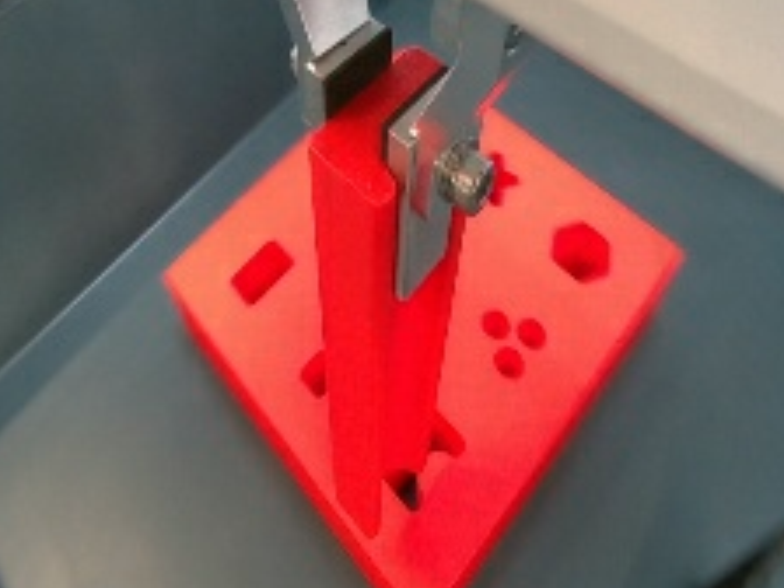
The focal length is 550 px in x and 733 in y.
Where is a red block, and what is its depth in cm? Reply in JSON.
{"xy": [554, 281], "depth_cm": 31.9}
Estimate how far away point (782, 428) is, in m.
0.322
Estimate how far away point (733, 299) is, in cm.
36.0
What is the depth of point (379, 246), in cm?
12.7
